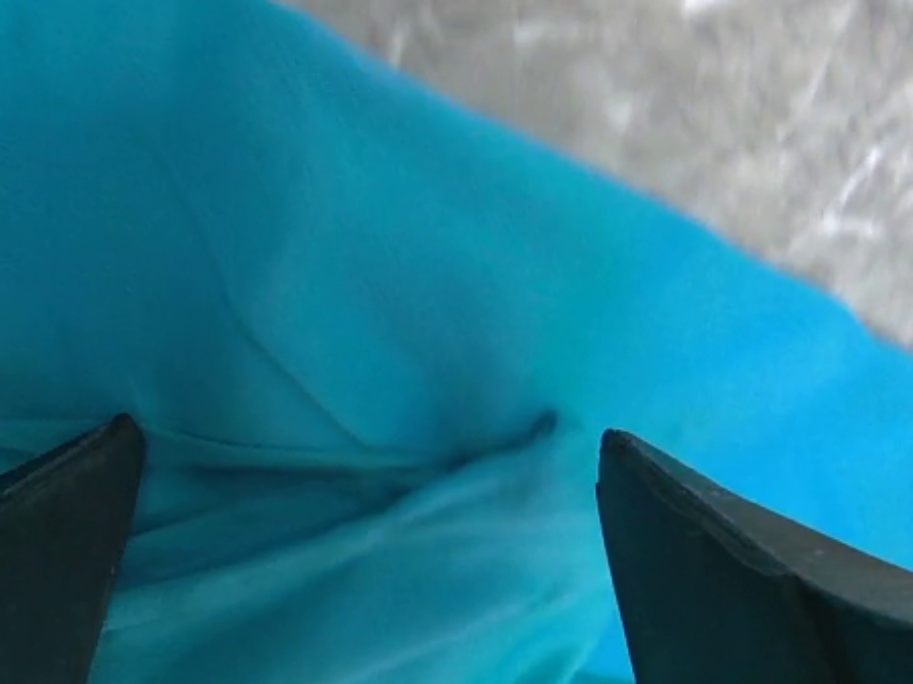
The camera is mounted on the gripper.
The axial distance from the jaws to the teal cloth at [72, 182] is 2.3cm.
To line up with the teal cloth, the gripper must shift left.
